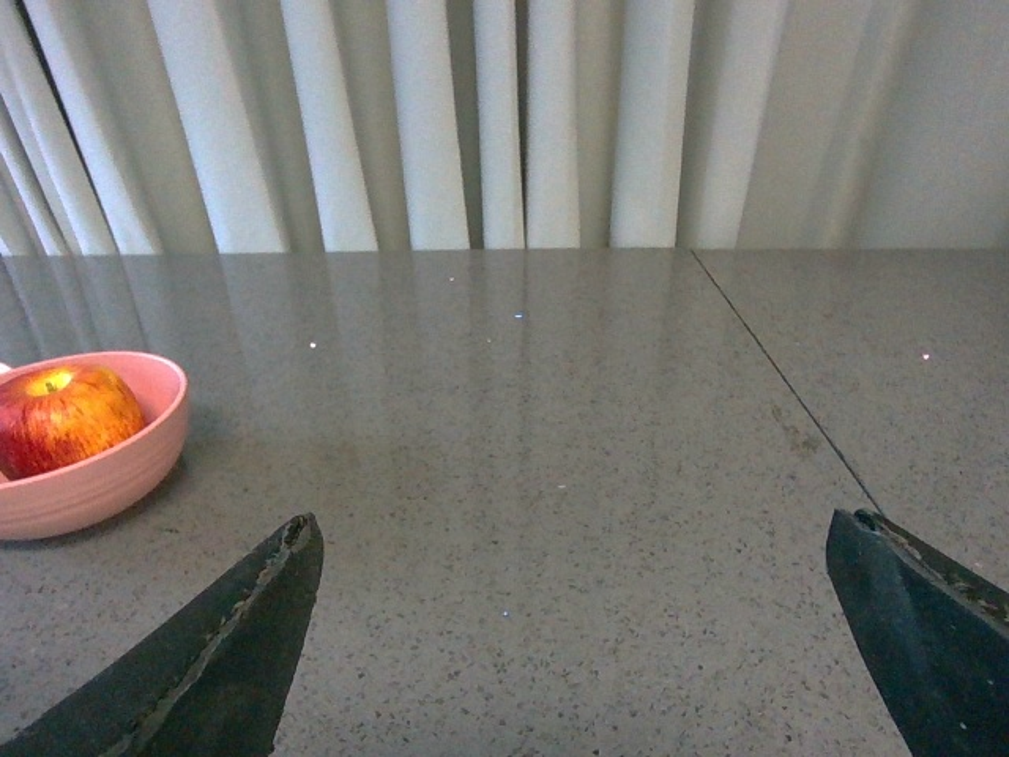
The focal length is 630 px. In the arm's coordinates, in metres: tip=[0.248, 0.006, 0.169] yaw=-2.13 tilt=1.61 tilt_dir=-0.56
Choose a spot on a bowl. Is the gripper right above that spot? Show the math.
Bowl: at (95, 475)
Going straight down, the gripper lands: below the picture
Error right in the picture ≈ -0.211 m
Error up in the picture ≈ 0.168 m
Picture right, in the arm's axes = (cos(yaw), sin(yaw)) = (cos(-2.13), sin(-2.13)) = (-0.531, -0.848)
Picture up, in the arm's axes = (-sin(yaw), cos(yaw)) = (0.848, -0.531)
Move = error right × picture right + error up × picture up = -0.211 × (-0.531, -0.848) + 0.168 × (0.848, -0.531) = (0.255, 0.090) m
Goal = tip + move = (0.248, 0.006) + (0.255, 0.090) = (0.503, 0.096) m
Length of the move = √(0.255² + 0.090²) = 0.270 m
Lined up (within 0.02 m)? 0.270 ≥ 0.02, so no
